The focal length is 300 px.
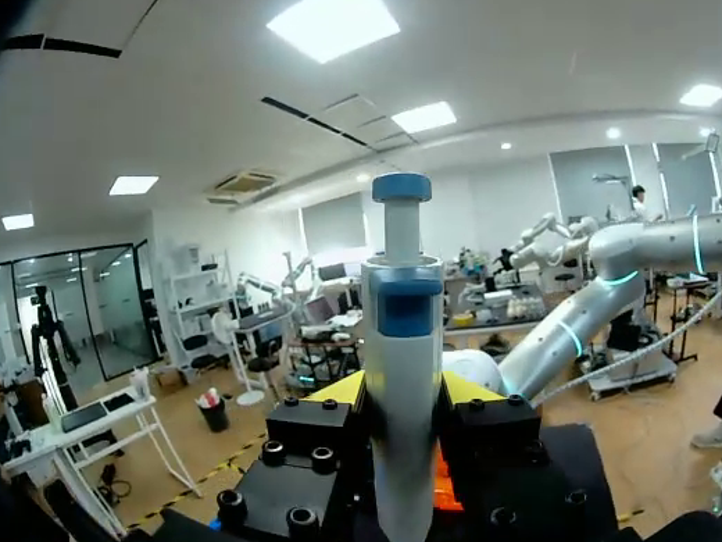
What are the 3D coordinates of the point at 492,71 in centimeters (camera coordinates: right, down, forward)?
(102.4, -165.7, 184.5)

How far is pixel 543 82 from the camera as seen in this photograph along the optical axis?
1.93 m

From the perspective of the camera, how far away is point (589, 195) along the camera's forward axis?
3808 mm

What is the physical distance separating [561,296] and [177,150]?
17.900ft

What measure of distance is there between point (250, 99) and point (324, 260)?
4322 mm

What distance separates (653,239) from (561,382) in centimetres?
208.7

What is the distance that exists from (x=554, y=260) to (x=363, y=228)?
14.541 ft

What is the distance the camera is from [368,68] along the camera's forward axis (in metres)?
1.79

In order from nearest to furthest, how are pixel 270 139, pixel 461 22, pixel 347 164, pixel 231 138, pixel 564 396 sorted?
1. pixel 461 22
2. pixel 564 396
3. pixel 231 138
4. pixel 270 139
5. pixel 347 164

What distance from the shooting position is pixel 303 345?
81.10 inches

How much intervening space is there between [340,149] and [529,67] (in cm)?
238.6

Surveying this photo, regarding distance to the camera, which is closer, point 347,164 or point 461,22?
point 461,22

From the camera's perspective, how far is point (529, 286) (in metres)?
2.14

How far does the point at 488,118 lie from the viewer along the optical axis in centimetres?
285.3

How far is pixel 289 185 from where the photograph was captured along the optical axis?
14.676ft

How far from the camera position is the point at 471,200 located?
473.6 cm

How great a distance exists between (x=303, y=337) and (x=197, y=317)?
295.2 centimetres

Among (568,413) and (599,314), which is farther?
(568,413)

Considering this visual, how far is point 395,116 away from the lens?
2637 millimetres

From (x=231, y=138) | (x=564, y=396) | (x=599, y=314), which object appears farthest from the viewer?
(x=231, y=138)

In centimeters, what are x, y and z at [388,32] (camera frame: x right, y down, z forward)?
(10.3, -139.9, 131.5)

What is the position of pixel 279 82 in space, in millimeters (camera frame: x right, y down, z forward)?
(-640, -1350, 1779)

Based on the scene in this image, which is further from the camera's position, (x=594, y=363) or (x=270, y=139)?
(x=270, y=139)
